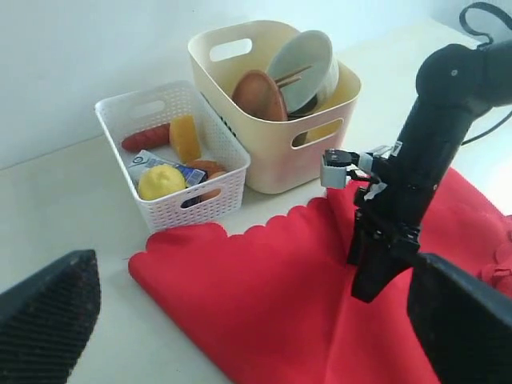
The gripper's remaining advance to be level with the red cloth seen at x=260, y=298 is 270 mm.
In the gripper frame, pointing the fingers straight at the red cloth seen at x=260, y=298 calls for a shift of 5 mm to the right and 218 mm down.
